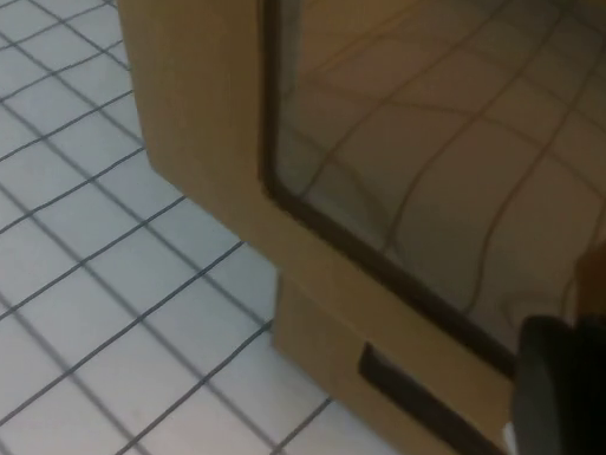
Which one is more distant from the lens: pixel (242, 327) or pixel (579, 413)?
pixel (242, 327)

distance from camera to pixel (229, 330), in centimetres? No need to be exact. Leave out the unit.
36

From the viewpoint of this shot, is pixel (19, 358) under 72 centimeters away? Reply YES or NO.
YES

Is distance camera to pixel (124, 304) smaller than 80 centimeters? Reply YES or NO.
YES

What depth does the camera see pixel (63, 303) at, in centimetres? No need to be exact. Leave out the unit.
36

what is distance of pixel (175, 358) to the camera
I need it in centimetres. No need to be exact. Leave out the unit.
35

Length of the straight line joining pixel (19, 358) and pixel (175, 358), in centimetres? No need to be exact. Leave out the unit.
7

